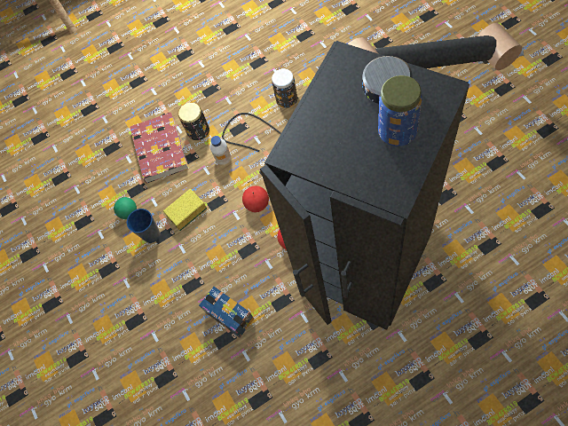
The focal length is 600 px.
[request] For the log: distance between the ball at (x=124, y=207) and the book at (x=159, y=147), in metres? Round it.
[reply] 0.2 m
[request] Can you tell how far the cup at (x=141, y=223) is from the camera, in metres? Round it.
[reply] 1.8 m
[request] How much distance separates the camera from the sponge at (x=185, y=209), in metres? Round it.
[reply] 1.8 m
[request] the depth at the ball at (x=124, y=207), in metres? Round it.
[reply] 1.8 m
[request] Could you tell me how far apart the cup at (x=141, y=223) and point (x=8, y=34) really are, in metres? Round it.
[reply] 1.0 m
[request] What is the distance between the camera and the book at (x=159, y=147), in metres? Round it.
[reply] 1.9 m
